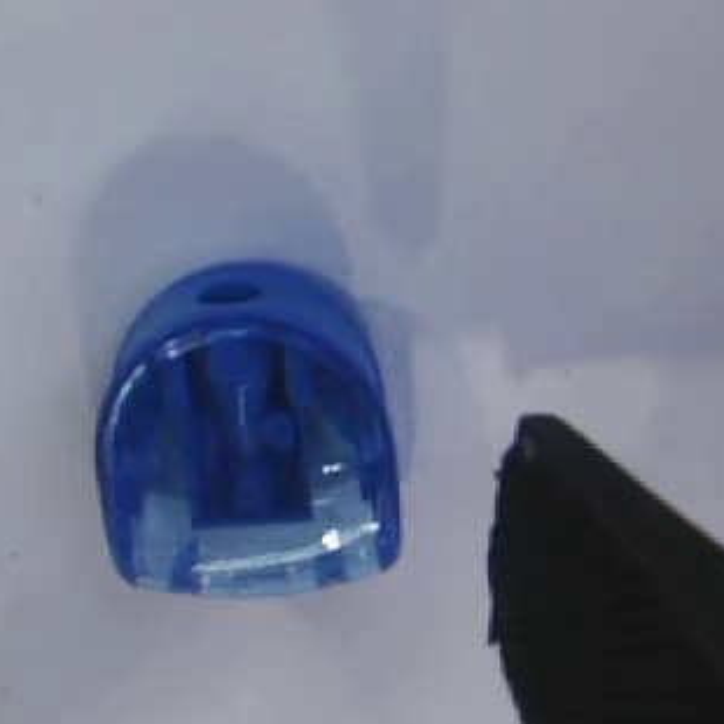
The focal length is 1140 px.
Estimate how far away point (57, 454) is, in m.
0.156
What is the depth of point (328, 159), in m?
0.142
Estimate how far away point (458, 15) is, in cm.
13.6
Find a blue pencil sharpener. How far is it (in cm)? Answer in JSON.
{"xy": [246, 440], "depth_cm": 13.6}
